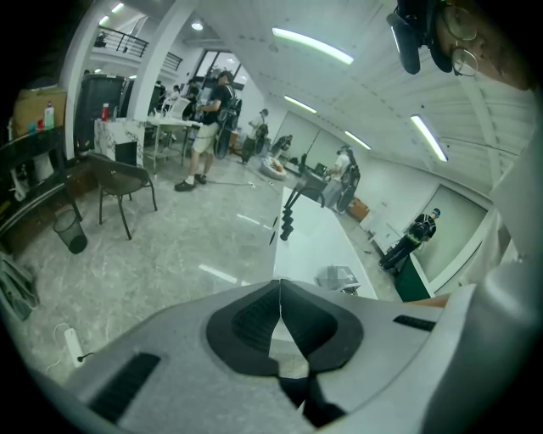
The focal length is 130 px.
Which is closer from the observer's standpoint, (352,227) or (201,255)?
(201,255)

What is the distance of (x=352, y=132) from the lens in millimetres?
3960

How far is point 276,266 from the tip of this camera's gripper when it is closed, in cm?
46.1

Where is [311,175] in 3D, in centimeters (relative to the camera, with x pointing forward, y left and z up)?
(233.0, -70.0, 80.5)

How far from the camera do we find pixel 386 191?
138.24 inches

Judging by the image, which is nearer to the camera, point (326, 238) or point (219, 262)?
point (219, 262)

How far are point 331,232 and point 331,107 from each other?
164.68 inches

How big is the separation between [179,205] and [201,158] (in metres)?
1.925

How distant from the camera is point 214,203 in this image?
1606 mm

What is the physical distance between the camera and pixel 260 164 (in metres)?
4.444

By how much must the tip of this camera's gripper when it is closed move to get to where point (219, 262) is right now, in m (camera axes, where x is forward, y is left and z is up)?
(0.904, 0.484, -0.334)

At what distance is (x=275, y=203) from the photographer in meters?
2.402

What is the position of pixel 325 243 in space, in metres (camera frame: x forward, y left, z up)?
(1.377, -0.567, -0.301)

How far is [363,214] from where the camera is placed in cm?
419.3

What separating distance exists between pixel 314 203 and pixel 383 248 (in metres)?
2.774

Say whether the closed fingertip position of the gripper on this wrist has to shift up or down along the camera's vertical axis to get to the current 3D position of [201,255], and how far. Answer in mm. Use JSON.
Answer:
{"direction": "down", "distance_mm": 274}

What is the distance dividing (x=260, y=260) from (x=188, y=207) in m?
1.023

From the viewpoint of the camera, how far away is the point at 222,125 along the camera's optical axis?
4.752ft

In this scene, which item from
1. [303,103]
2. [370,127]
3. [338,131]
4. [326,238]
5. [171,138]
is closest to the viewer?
[326,238]

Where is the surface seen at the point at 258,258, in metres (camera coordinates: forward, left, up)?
(1.242, 0.166, -0.411)

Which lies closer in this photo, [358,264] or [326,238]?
[358,264]

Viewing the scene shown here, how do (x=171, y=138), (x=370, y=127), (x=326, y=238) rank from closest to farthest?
(x=326, y=238), (x=171, y=138), (x=370, y=127)

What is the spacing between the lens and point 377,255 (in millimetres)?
2698

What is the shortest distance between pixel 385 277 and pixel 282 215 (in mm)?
2834

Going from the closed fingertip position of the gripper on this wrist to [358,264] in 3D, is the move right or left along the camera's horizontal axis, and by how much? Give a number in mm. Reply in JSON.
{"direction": "right", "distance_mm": 629}

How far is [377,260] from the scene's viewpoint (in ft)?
8.131

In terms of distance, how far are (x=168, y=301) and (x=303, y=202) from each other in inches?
61.43
